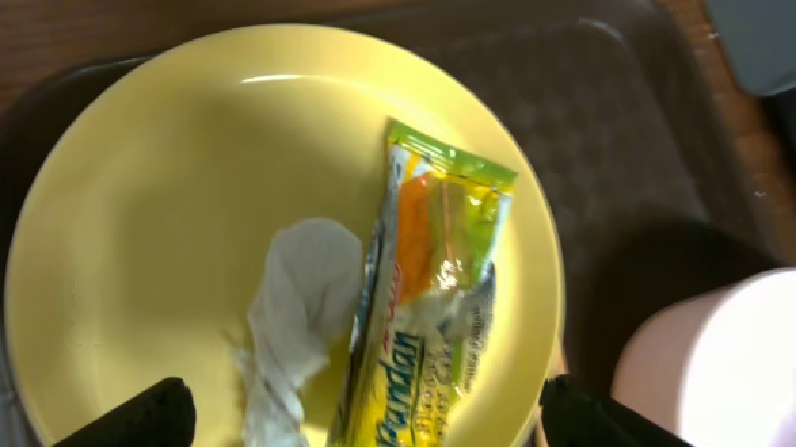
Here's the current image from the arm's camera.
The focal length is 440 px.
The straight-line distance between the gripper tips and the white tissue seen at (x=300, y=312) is 50 millimetres.
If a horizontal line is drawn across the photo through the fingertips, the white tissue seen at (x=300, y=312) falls above it.
